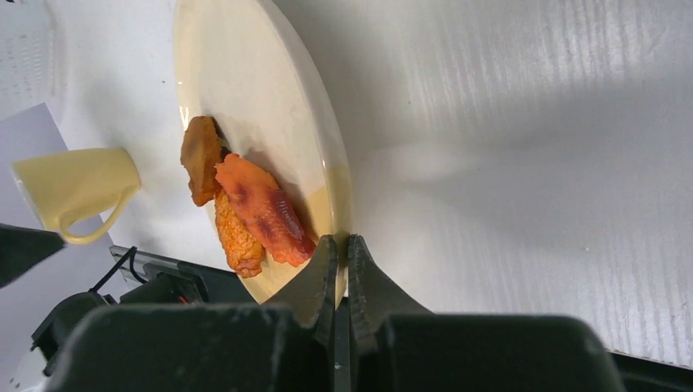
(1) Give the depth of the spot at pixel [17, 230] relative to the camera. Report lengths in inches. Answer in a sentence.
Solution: Looking through the camera, the spot at pixel [17, 230] is about 11.7 inches away.
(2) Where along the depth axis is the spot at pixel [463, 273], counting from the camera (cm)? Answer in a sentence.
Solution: The spot at pixel [463, 273] is at a depth of 17.9 centimetres.
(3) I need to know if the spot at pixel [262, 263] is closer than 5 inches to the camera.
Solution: no
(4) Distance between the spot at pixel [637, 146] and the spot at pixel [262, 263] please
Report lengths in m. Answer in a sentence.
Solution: The real-world distance between the spot at pixel [637, 146] and the spot at pixel [262, 263] is approximately 0.193 metres.
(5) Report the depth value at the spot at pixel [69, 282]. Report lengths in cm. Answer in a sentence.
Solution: The spot at pixel [69, 282] appears at a camera distance of 66.8 centimetres.
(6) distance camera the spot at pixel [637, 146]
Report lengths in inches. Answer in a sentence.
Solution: The camera is separated from the spot at pixel [637, 146] by 4.6 inches.
